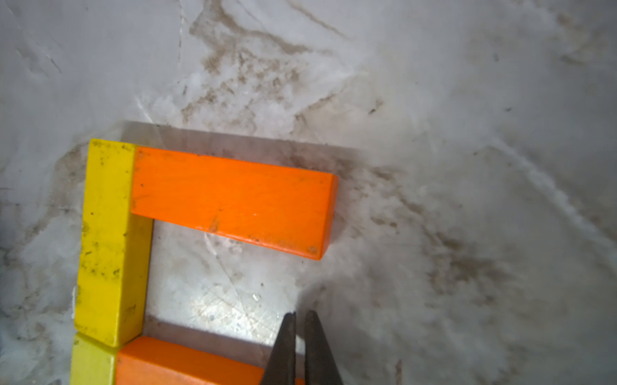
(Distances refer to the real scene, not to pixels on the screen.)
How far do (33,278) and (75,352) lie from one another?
68 mm

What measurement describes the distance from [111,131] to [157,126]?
32 mm

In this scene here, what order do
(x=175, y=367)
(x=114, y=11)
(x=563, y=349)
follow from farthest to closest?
(x=114, y=11) → (x=175, y=367) → (x=563, y=349)

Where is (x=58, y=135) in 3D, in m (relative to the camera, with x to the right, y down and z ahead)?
(-0.149, -0.031, 0.135)

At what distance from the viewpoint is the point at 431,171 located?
0.085m

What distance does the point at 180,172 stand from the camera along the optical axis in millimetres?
96

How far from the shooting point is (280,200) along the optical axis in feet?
0.277

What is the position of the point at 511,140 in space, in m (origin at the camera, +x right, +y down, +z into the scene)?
(0.067, -0.016, 0.079)

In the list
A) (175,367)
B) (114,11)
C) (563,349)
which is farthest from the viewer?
(114,11)

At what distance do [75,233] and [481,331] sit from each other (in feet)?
0.663

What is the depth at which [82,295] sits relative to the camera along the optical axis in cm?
11.1

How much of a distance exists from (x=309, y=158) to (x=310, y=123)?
0.043 feet

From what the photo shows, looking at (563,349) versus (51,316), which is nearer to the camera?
(563,349)

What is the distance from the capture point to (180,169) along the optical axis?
96 millimetres

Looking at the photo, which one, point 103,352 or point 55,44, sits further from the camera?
point 55,44

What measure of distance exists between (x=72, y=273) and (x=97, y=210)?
5.9 centimetres

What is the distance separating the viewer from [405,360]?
0.089 metres

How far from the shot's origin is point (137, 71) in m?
0.119

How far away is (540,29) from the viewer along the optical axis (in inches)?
3.03

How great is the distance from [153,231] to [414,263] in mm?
121

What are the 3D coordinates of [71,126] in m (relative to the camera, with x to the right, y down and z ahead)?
(-0.137, -0.036, 0.132)

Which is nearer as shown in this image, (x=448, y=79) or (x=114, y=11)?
(x=448, y=79)

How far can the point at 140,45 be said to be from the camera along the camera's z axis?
118 millimetres
